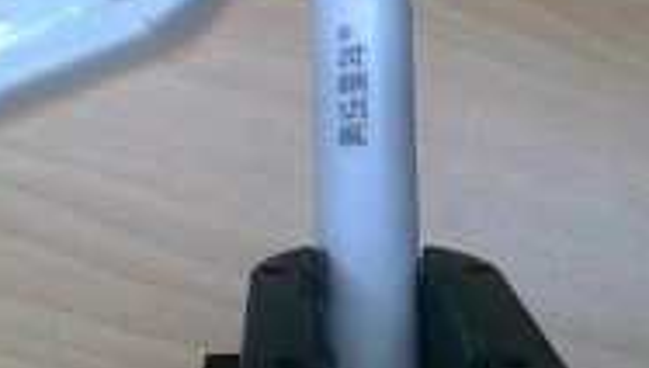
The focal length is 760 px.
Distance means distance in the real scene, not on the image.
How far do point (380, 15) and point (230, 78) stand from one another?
0.116 meters

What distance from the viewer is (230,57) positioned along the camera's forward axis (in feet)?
0.764

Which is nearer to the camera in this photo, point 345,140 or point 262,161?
point 345,140

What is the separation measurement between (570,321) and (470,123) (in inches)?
2.47

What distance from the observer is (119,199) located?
0.700 feet

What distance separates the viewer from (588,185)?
211 millimetres

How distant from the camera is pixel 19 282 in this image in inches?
8.02

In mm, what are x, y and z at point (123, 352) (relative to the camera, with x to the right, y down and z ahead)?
(-53, 44, 194)

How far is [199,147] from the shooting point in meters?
0.220

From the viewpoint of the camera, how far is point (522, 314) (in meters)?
0.085

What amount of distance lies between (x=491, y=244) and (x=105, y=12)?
13.2 centimetres

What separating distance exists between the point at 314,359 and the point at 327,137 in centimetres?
4.6

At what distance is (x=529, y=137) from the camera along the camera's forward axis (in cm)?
21.8

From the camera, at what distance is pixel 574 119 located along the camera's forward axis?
0.721 feet

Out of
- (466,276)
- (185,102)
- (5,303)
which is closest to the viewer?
(466,276)

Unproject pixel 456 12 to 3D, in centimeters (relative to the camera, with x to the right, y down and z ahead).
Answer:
(4.0, -5.2, 23.7)
